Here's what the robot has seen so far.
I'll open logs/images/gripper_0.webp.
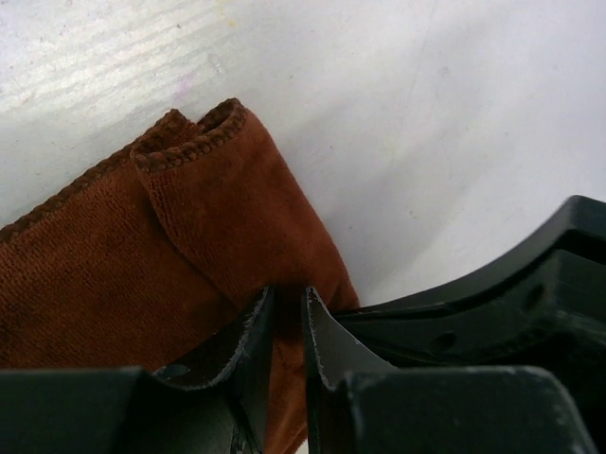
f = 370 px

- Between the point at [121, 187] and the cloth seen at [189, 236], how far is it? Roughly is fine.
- 27 millimetres
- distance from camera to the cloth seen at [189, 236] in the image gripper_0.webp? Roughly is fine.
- 128 millimetres
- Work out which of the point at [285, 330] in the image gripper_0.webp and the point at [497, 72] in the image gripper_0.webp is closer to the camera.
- The point at [285, 330] in the image gripper_0.webp
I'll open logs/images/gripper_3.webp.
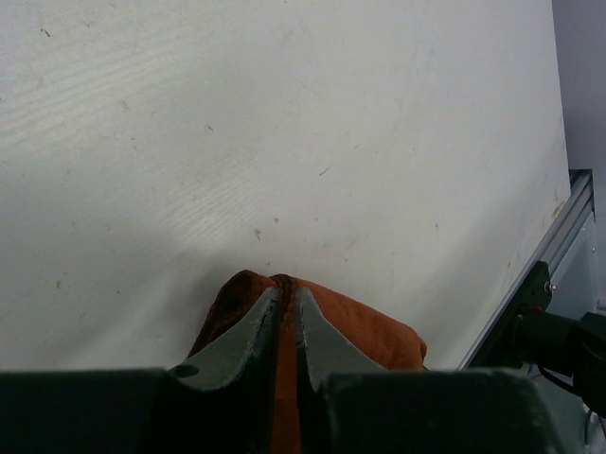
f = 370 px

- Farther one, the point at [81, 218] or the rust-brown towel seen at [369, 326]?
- The rust-brown towel seen at [369, 326]
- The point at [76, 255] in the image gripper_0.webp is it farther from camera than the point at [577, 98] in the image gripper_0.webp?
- No
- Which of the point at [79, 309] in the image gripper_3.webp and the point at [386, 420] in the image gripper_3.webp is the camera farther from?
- The point at [79, 309] in the image gripper_3.webp
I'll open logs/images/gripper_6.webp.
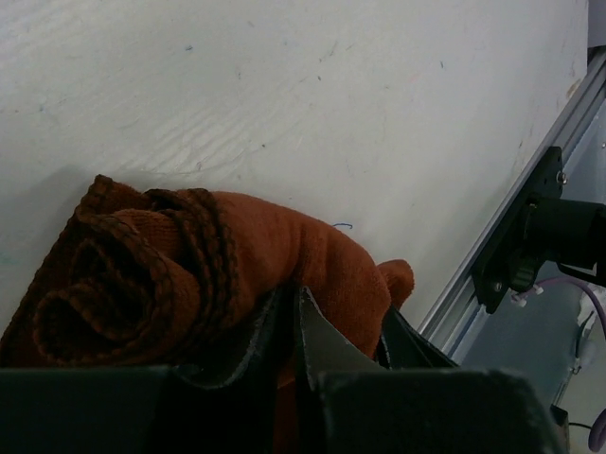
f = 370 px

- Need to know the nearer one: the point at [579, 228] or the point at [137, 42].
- The point at [137, 42]
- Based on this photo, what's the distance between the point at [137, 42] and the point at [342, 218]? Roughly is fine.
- 129 millimetres
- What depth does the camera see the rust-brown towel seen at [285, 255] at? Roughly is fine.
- 130 millimetres
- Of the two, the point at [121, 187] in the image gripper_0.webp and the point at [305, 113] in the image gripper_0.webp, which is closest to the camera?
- The point at [121, 187] in the image gripper_0.webp
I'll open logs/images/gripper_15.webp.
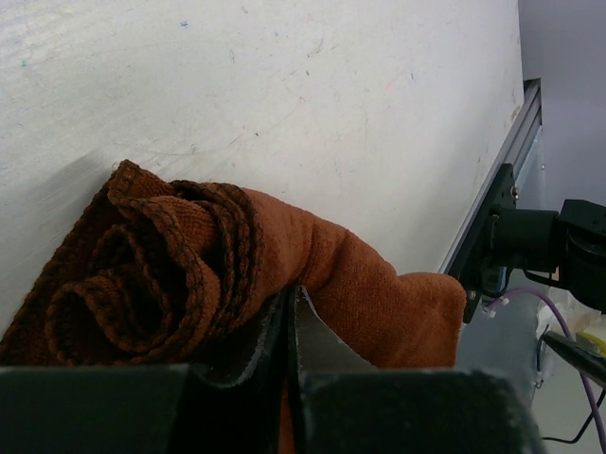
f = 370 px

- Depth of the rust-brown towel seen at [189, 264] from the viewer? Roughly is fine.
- 87 millimetres
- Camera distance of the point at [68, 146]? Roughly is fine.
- 107 millimetres
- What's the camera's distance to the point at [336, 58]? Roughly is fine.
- 195 millimetres
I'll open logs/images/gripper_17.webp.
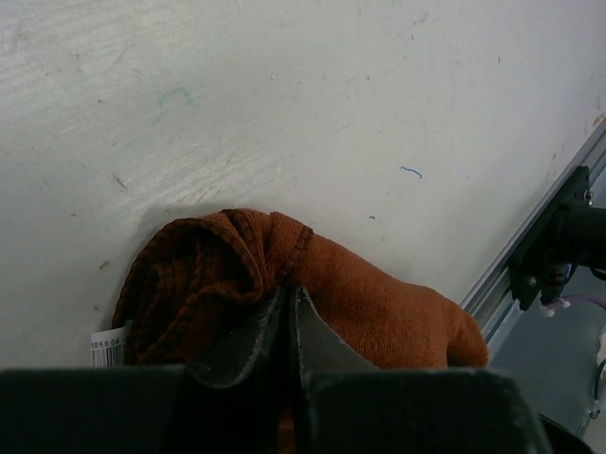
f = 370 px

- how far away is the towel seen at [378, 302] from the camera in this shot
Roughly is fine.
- 150 millimetres
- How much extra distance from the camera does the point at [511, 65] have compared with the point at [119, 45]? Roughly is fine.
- 179 millimetres
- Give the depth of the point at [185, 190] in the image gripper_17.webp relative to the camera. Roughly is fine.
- 143 millimetres
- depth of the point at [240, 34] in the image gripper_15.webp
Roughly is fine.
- 149 millimetres
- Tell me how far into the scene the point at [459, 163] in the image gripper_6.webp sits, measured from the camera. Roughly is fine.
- 287 millimetres
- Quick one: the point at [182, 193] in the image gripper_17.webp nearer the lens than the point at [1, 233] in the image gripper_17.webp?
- No
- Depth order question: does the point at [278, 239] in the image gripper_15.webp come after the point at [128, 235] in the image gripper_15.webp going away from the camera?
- Yes
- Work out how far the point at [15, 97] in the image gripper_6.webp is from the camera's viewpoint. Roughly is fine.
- 106 millimetres
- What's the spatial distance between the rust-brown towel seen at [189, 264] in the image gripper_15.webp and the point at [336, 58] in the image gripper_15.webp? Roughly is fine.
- 154 millimetres
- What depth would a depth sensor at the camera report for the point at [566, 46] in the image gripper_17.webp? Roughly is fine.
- 369 millimetres
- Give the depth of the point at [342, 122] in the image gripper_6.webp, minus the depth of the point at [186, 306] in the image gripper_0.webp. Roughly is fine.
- 59 millimetres
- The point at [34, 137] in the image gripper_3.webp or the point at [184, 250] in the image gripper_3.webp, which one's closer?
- The point at [34, 137] in the image gripper_3.webp
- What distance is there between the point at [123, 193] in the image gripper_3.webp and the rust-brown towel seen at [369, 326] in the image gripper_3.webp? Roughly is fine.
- 145 millimetres
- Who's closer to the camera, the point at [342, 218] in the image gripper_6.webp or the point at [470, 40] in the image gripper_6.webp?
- The point at [342, 218] in the image gripper_6.webp
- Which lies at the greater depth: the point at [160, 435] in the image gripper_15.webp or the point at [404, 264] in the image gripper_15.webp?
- The point at [404, 264] in the image gripper_15.webp
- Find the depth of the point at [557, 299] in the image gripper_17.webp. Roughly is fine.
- 444 millimetres
